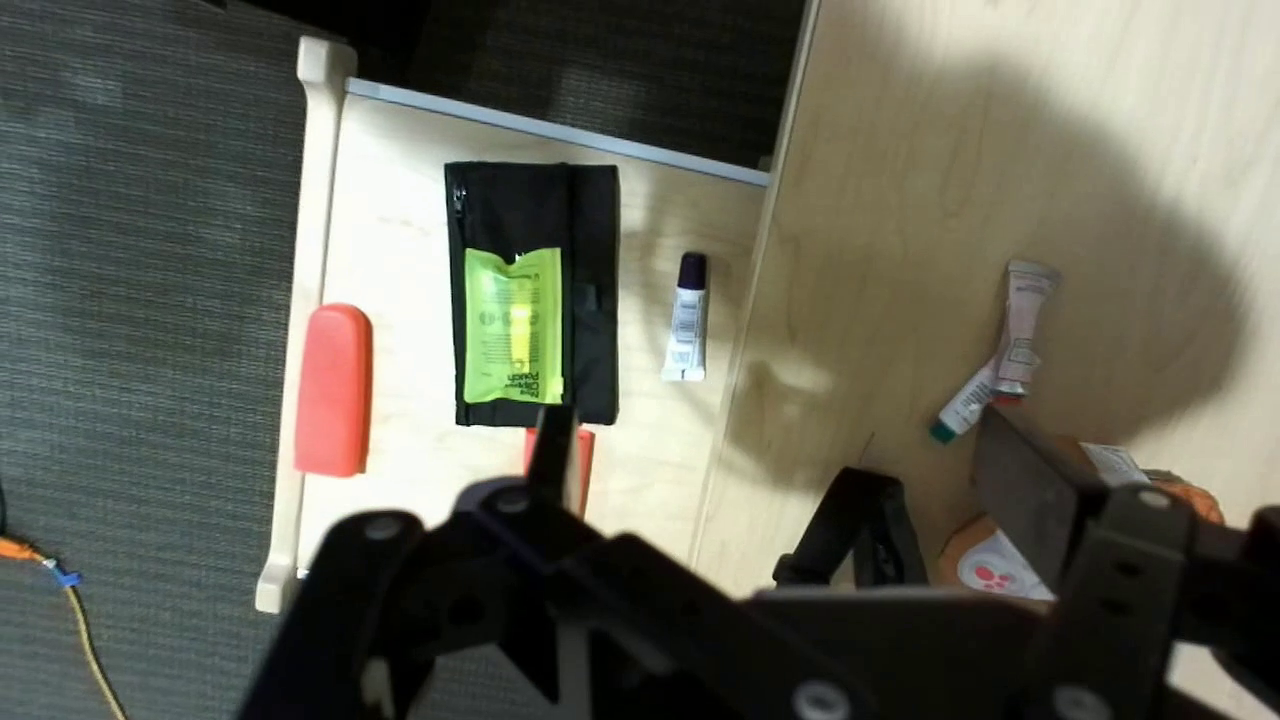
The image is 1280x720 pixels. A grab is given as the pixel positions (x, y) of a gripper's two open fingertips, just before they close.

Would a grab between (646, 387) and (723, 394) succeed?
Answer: No

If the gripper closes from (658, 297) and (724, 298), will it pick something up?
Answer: Yes

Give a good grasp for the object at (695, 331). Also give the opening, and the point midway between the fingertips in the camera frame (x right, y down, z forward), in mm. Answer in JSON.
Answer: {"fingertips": [[654, 316], [725, 319]], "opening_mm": 45, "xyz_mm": [30, -29, 473]}

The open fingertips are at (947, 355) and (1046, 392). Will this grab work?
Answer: Yes

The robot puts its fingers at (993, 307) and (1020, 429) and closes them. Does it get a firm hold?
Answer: No

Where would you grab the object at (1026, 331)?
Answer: [[968, 356], [1045, 388]]

